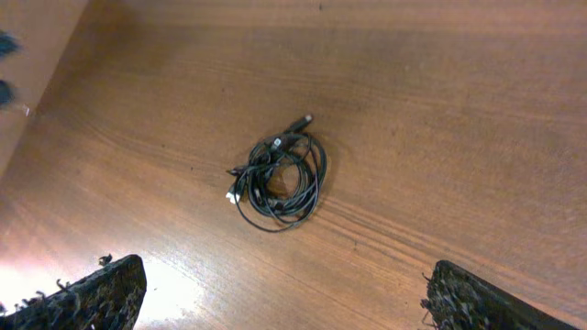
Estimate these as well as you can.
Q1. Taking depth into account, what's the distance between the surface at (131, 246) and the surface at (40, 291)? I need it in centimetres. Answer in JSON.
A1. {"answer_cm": 24.6}

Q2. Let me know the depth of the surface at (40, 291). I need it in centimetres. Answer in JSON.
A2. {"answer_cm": 55.7}

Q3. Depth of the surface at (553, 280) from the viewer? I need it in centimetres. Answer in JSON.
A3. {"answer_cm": 25.4}

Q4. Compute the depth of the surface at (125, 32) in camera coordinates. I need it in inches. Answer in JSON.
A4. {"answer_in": 27.1}

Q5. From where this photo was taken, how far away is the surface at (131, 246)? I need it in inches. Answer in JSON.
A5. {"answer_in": 19.1}

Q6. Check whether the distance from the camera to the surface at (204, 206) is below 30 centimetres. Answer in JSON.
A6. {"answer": false}

